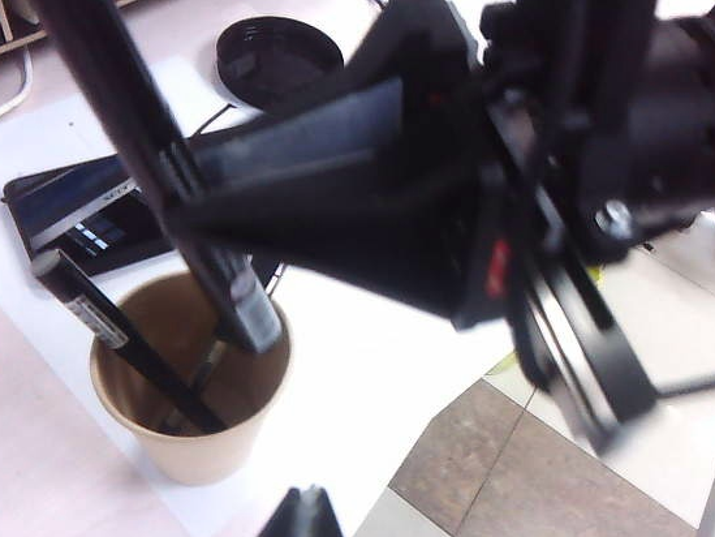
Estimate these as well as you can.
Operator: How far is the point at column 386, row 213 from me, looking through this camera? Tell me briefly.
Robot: It's roughly 14.4 centimeters from the lens.
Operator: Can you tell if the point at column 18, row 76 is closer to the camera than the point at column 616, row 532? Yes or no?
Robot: yes
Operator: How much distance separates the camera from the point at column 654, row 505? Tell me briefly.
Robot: About 111.8 centimeters from the camera.
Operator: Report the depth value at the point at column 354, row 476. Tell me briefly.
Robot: The camera is 30.6 centimeters from the point at column 354, row 476.
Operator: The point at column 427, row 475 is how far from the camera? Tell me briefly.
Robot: I'd say 108.1 centimeters.
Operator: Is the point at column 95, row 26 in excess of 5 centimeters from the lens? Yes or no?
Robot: yes
